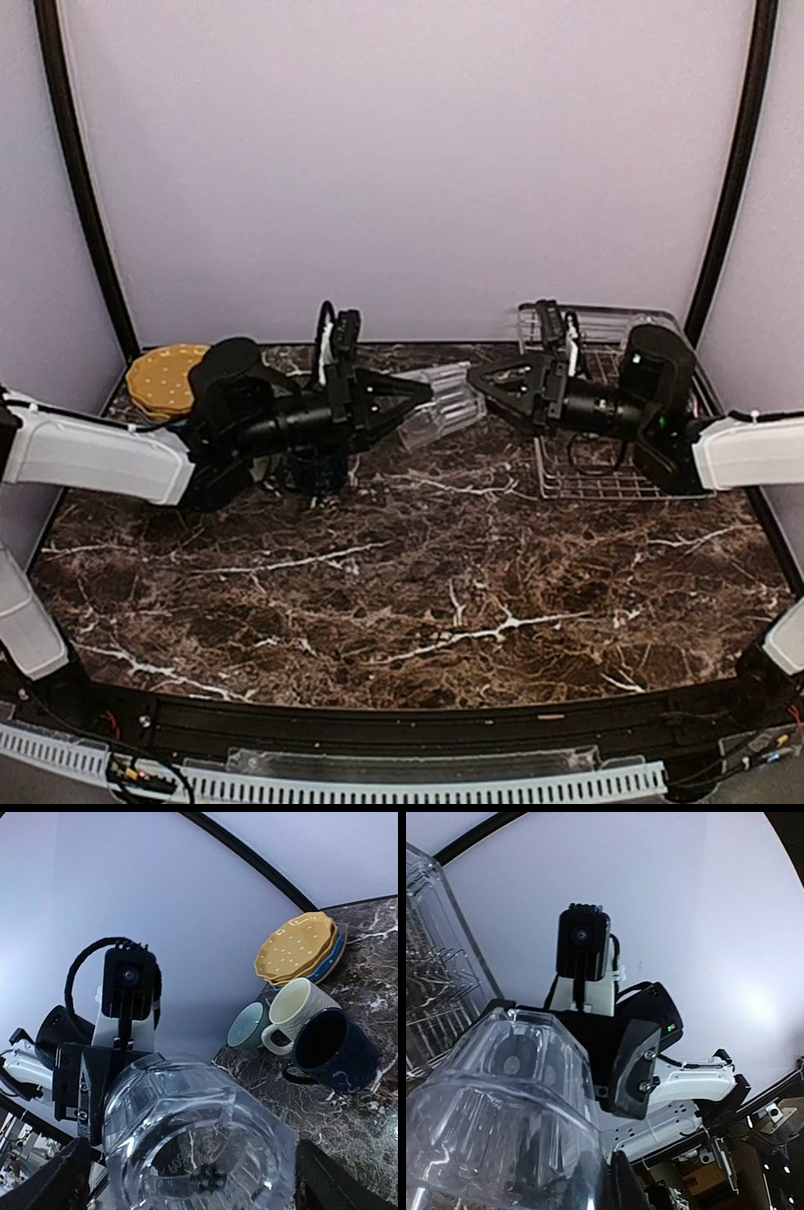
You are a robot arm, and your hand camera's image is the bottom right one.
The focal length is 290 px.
Q: Which is further into the scene, the rack near column 413, row 986 or point column 776, row 1150? Answer in a sentence.
A: That would be point column 776, row 1150.
Q: Which is further into the scene, point column 714, row 1032 or point column 757, row 1190? Answer in a sentence.
A: That would be point column 757, row 1190.
Q: Which is further into the scene, point column 415, row 1001 or point column 500, row 878? Answer in a sentence.
A: That would be point column 500, row 878.
Q: Which is further into the scene, point column 667, row 1140 or point column 608, row 941? Answer in a sentence.
A: That would be point column 667, row 1140.
Q: Distance of the rack near column 413, row 986 relative to point column 667, row 1140? Tell me briefly.
A: Looks like 21.3 inches.
Q: If you measured straight from point column 415, row 1001 to point column 714, row 1032 with a ruler, what would you get? Tell me briefly.
A: Looks like 26.9 inches.
